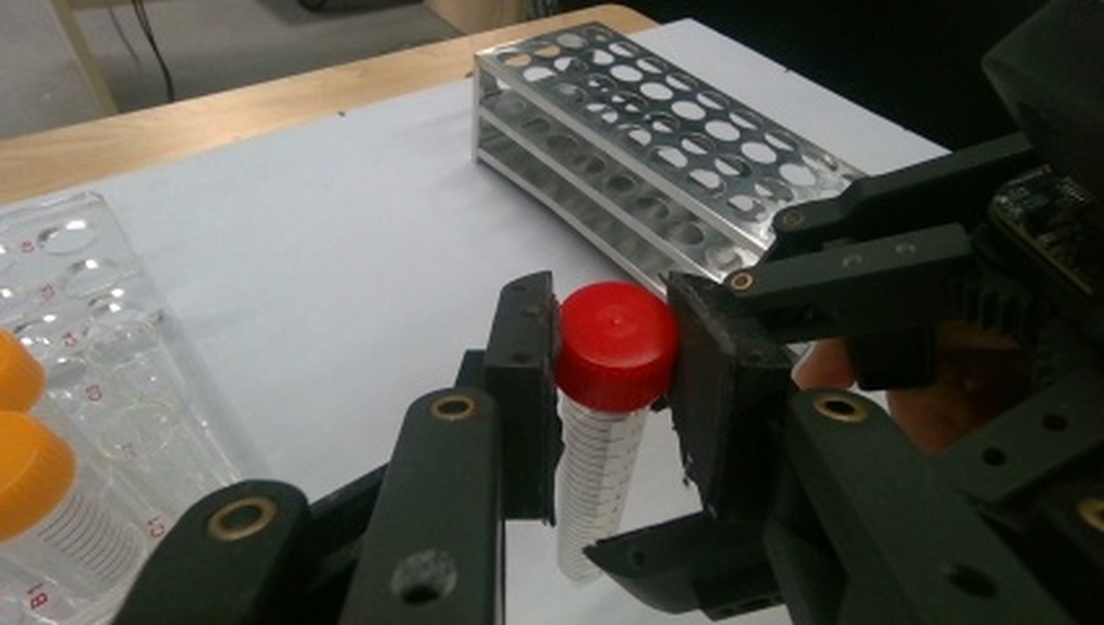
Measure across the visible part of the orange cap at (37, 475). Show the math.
Real size ~ 1.8 cm
Opposite edges: (37, 420), (37, 522)
Apparent size = 522 - 420 = 102 px
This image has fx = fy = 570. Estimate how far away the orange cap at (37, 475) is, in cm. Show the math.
Depth = focal length * real size / apparent size = 570 * 1.8 / 102 = 10.1 cm
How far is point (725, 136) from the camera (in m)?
0.30
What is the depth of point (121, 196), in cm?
31.3
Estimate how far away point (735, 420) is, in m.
0.07
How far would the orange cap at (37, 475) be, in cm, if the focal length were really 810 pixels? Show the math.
Depth = focal length * real size / apparent size = 810 * 1.8 / 102 = 14.3 cm
